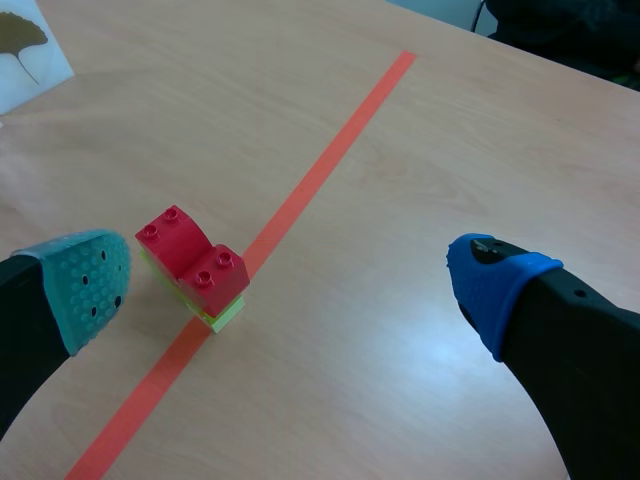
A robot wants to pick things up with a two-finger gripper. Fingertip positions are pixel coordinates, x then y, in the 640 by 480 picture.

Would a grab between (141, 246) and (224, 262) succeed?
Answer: No

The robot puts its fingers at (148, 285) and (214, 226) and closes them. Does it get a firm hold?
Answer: Yes

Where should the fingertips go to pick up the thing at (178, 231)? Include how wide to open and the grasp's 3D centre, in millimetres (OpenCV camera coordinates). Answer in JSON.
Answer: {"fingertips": [[164, 296], [224, 236]], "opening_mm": 54, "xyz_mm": [-85, 18, 255]}

